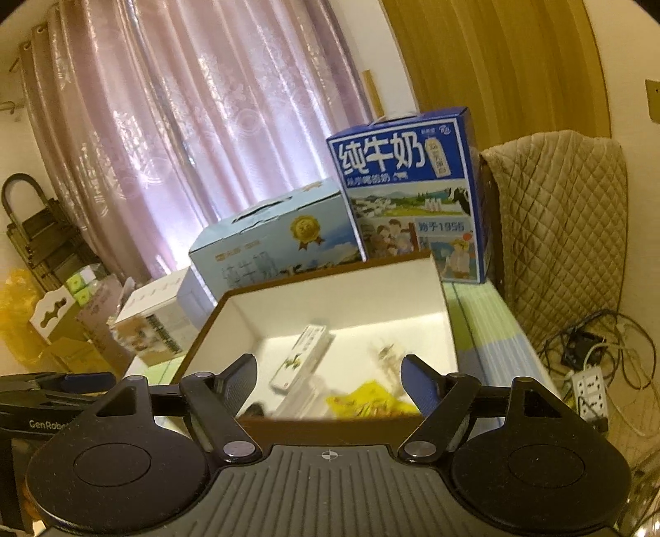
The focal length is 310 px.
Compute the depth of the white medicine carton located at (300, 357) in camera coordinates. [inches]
The depth is 17.7 inches.
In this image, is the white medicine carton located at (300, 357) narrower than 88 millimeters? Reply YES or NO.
YES
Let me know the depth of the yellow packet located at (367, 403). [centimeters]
Depth: 37.0 centimeters.
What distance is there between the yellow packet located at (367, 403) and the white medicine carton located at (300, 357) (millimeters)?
It's about 128 millimeters.
